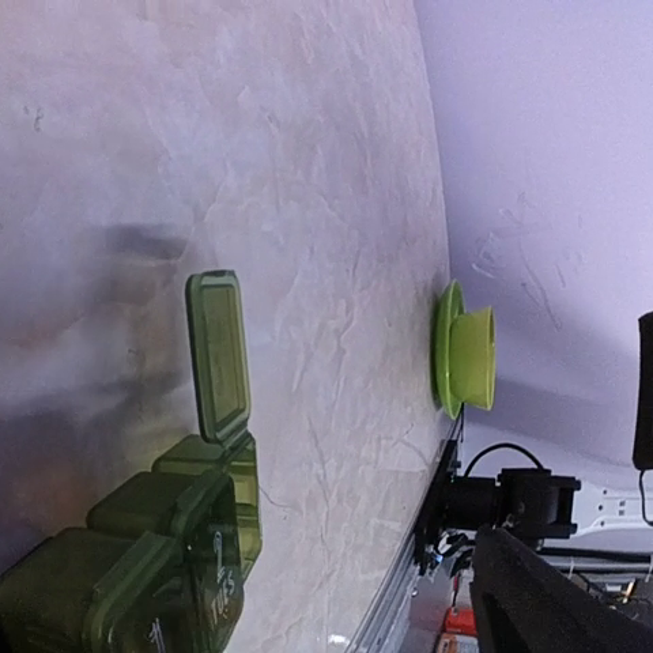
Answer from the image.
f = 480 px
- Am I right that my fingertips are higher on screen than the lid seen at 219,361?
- no
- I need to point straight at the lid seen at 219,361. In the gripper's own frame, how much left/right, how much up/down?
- left 1.2 cm / up 3.3 cm
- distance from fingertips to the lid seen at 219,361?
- 4.7 cm
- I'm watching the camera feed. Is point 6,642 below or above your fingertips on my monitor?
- below
